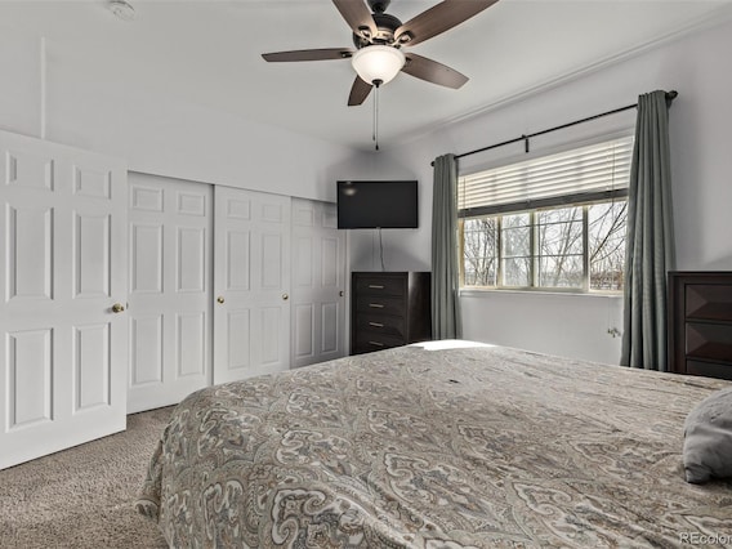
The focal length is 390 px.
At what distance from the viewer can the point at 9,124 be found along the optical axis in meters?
2.37

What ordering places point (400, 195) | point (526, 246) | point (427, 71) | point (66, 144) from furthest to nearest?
point (400, 195)
point (526, 246)
point (66, 144)
point (427, 71)

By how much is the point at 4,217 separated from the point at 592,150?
3951 millimetres

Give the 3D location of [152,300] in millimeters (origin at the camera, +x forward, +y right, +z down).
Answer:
(3238, -1807, 224)

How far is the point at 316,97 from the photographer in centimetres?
332

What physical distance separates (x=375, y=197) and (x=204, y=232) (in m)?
1.78

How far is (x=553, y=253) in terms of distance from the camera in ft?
10.8

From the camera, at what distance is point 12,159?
227cm

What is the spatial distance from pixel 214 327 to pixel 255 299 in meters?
0.49

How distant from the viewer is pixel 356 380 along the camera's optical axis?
1.56 meters

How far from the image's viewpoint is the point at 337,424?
1107 millimetres

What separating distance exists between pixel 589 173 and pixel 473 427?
8.66 feet

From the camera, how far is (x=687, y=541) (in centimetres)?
63

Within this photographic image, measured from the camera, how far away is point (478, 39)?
2.51 meters

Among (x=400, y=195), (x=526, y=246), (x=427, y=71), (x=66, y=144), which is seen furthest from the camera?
(x=400, y=195)

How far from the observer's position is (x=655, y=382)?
63.6 inches

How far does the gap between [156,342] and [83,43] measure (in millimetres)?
2226

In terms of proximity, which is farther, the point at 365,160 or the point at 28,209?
the point at 365,160

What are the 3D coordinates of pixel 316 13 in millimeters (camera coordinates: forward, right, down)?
(2227, -288, -1488)

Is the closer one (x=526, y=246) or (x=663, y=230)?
(x=663, y=230)

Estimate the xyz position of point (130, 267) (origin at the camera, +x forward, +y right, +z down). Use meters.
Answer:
(3.11, -1.92, -0.06)

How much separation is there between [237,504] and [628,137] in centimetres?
322

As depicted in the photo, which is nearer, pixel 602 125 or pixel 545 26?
pixel 545 26
